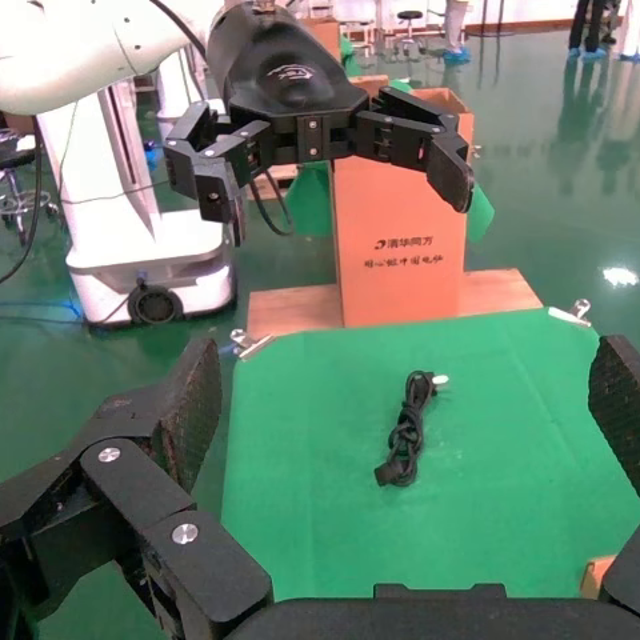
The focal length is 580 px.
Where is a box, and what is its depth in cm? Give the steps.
Position in the image: (398, 227)
Edges: (337, 242), (465, 238)
Size in the image = sqrt((465 - 337)^2 + (242 - 238)^2) = 128 px
Physical size ≈ 38.4 cm
Depth = focal length * physical size / size in the image = 580 * 38.4 / 128 = 174.0 cm
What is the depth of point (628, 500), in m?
0.671
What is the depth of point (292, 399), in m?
0.834
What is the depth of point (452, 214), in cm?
169.6
